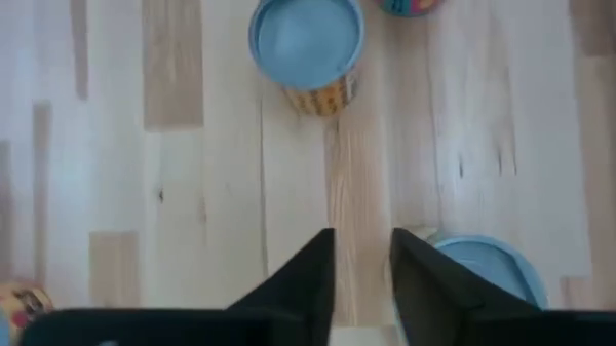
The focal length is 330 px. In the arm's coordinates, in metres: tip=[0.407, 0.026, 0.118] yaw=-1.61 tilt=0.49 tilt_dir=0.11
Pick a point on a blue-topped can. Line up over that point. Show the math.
Blue-topped can: at (306, 32)
Spot straight below the gripper: (362, 235)
Gap right in the image ≈ -0.030 m
Gap up in the image ≈ 0.114 m
Image right, in the arm's axes = (cos(yaw), sin(yaw)) = (cos(-1.61), sin(-1.61)) = (-0.039, -0.999)
Image up, in the arm's axes = (-sin(yaw), cos(yaw)) = (0.999, -0.039)
Move = gap right · image right + gap up · image up = -0.030 · (-0.039, -0.999) + 0.114 · (0.999, -0.039) = (0.115, 0.026) m
Goal = tip + move = (0.407, 0.026) + (0.115, 0.026) = (0.522, 0.052) m
Distance to move = √(0.115² + 0.026²) = 0.118 m
Lined up already (within 0.02 m)? 0.118 ≥ 0.02, so no
